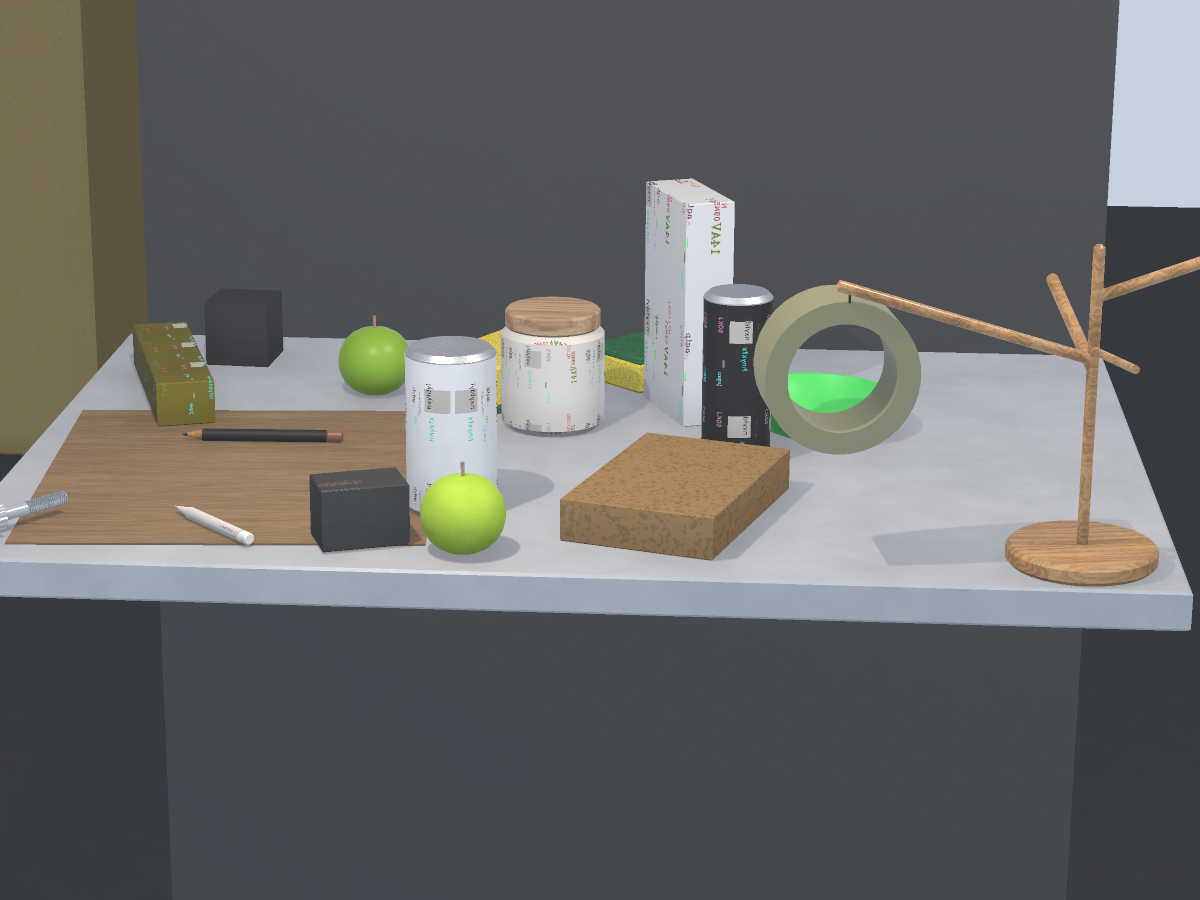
**Which is the more distant of the block seen at 243,327 and the can seen at 449,411? Format: JSON**
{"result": "block"}

**Is the box seen at 359,509 farther from the camera than pixel 242,721? Format: JSON**
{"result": false}

**Depth-wise, pixel 882,439 or pixel 392,381: which comes first? Format: JSON**
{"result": "pixel 882,439"}

**Does the camera see pixel 526,322 from a shorter distance than pixel 592,189? Format: JSON**
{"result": true}

**what depth is pixel 753,169 at
Use metres. Format: JSON**
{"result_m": 2.60}

**Give the 3D distance separating the can seen at 449,411 and the box seen at 359,509. Use metres. Format: JSON**
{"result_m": 0.10}

**In this picture, how far from the camera is pixel 1046,388 in metres? Format: JSON**
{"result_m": 2.40}

**dist the block seen at 243,327 to pixel 392,381 in metres? Format: JSON**
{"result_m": 0.17}

